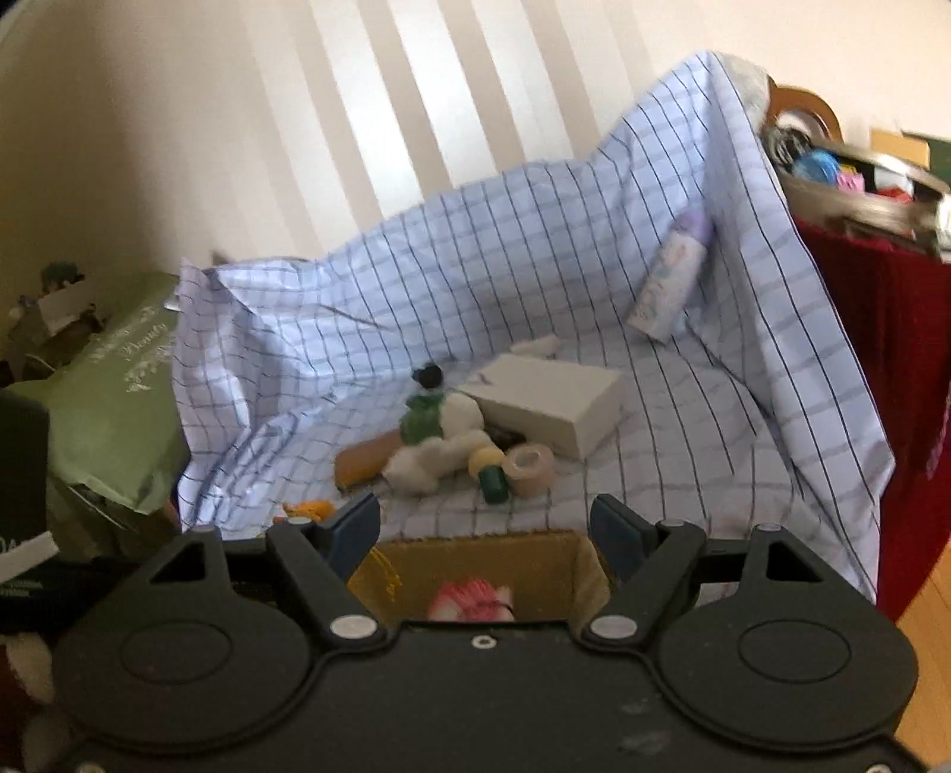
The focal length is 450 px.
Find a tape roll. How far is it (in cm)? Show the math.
Location: (529, 465)
Endpoints: (504, 472), (554, 468)
Span in the image = sqrt((554 - 504)**2 + (472 - 468)**2) = 50 px
Actual span ~ 4.5 cm
Depth = focal length * actual span / span in the image = 450 * 4.5 / 50 = 40.5 cm
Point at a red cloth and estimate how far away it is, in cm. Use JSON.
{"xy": [856, 269], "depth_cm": 24.1}
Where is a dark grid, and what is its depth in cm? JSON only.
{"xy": [750, 420], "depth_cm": 35.3}
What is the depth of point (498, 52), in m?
0.55
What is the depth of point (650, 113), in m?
0.52
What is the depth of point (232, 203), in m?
0.68
